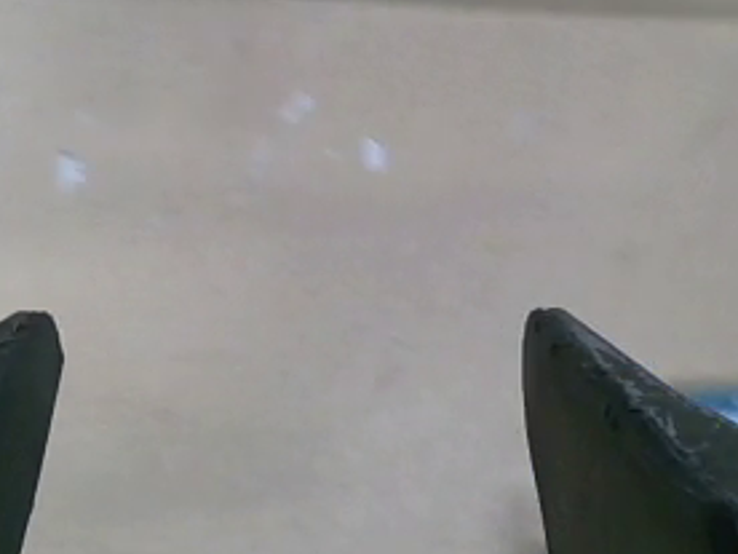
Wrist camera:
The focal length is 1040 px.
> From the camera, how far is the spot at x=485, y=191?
25.7 cm
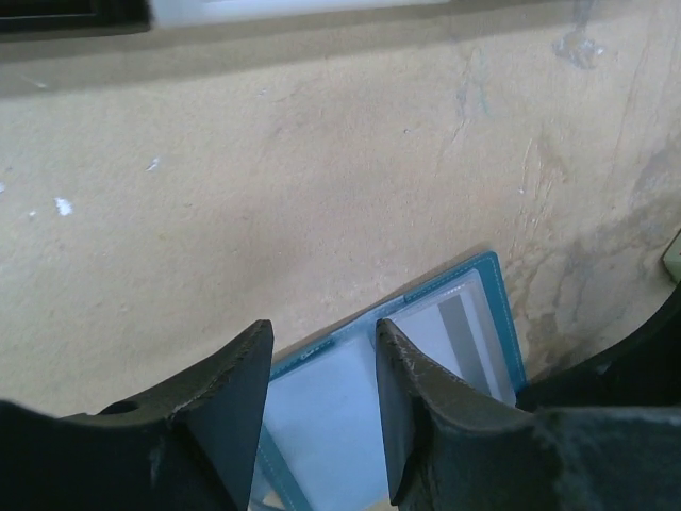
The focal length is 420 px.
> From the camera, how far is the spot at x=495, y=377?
24.4 cm
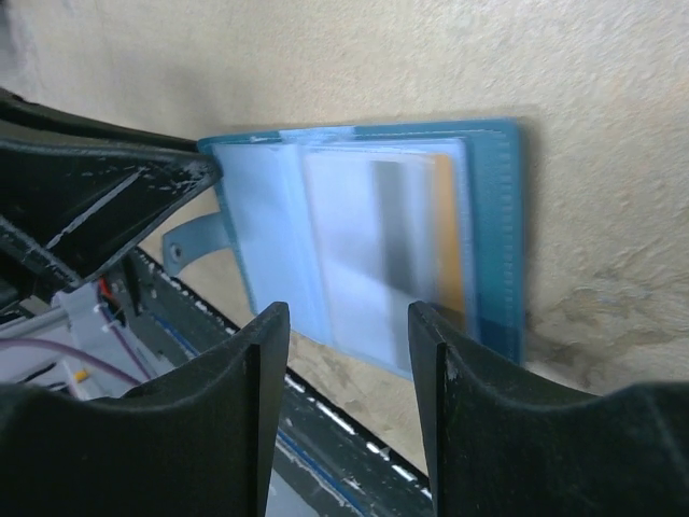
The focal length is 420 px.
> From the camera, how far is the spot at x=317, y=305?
20.4 cm
